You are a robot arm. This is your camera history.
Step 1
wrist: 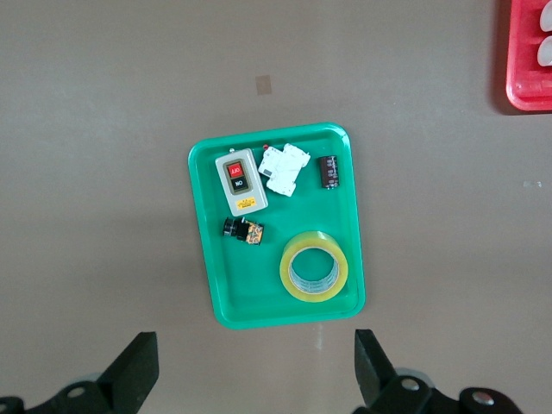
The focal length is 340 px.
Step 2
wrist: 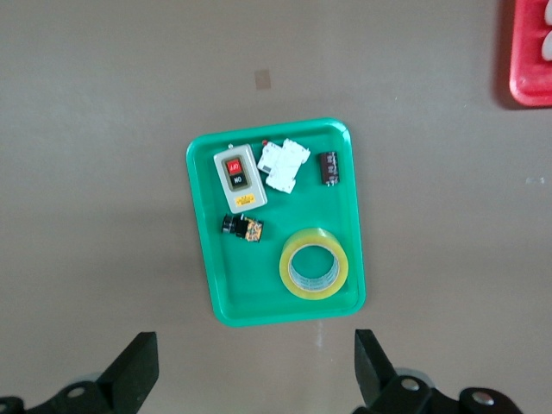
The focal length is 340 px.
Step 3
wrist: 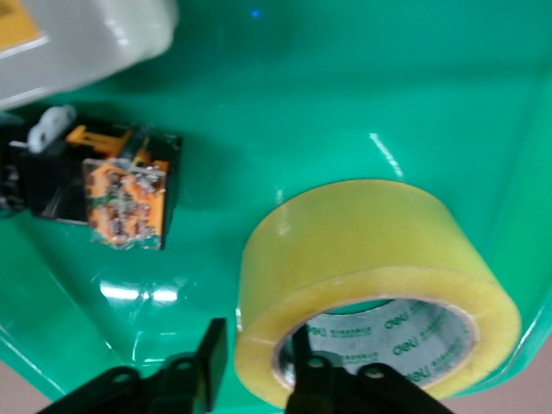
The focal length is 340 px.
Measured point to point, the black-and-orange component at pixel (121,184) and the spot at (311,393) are 8.3 centimeters apart.
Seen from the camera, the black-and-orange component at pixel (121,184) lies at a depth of 10.3 centimeters.
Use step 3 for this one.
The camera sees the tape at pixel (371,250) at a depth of 10.8 centimeters.
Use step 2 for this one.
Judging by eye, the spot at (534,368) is 60.9 centimeters from the camera.
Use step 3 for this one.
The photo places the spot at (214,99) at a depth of 11.4 centimeters.
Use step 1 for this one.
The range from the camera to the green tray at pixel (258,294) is 60.2 centimeters.
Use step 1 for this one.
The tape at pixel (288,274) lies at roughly 54.1 centimeters from the camera.
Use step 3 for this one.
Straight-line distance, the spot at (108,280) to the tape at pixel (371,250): 13.2 centimeters.
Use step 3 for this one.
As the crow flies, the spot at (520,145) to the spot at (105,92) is 15.5 centimeters.
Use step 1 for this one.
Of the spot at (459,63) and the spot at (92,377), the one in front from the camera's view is the spot at (459,63).
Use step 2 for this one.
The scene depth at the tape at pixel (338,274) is 53.5 centimeters.
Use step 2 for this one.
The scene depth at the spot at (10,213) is 58.8 centimeters.
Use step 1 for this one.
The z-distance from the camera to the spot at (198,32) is 53.2 centimeters.
